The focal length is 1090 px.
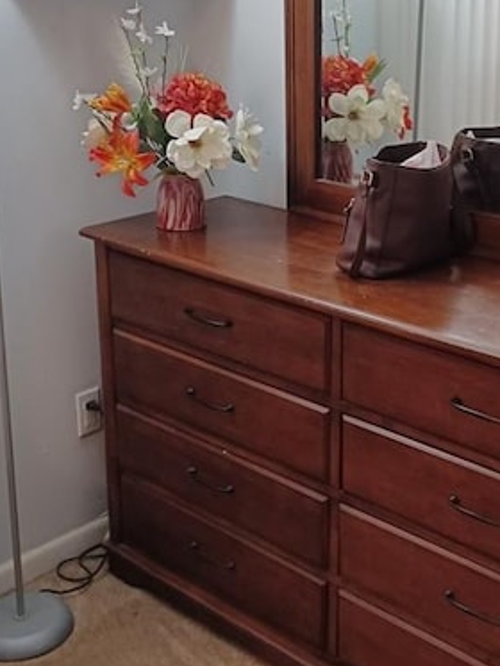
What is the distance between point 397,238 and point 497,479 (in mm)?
504

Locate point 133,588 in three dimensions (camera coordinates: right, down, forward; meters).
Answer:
(-0.28, 0.62, 2.74)

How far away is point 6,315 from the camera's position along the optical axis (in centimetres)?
261

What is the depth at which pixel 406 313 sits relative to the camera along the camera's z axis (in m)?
1.96

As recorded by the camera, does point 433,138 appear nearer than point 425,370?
No

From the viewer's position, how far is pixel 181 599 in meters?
2.61

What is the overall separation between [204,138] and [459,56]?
0.57m

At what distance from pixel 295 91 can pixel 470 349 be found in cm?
97

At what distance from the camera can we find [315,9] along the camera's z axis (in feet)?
7.95

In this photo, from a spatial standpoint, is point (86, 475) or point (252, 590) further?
point (86, 475)

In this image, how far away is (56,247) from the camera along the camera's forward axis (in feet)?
8.74

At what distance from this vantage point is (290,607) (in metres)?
2.35

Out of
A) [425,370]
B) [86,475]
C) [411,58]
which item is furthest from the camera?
[86,475]

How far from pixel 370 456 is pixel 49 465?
3.38ft

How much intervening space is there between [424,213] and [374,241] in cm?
12

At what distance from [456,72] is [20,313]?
1.17 metres

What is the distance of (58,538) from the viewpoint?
9.39 ft

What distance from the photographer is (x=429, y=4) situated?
2.22 metres

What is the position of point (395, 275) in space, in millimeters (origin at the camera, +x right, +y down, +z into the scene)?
(287, -113, 2122)

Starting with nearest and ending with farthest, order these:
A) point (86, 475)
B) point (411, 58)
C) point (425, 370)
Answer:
point (425, 370) < point (411, 58) < point (86, 475)

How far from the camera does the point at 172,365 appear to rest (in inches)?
96.1

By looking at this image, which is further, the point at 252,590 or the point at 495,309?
the point at 252,590

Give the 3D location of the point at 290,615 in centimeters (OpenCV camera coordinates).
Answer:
(9, 60, 236)
